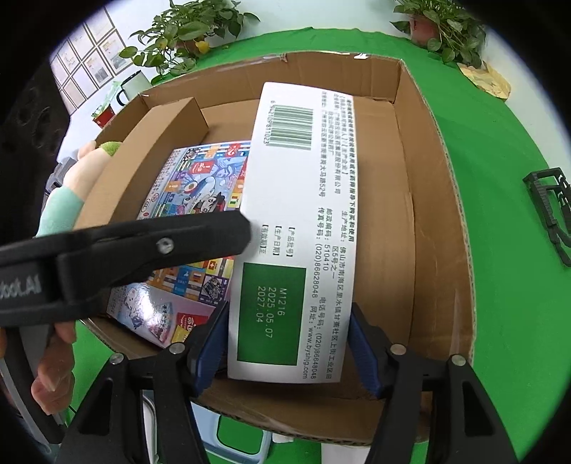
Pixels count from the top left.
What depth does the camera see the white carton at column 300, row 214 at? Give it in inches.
4.1
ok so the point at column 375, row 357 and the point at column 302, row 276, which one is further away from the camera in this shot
point at column 302, row 276
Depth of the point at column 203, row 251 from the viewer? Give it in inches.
2.9
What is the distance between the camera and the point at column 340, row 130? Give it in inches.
4.4
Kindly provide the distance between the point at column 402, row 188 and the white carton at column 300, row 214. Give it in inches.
4.8
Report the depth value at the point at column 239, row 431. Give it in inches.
4.7
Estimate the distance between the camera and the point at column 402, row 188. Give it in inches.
6.8
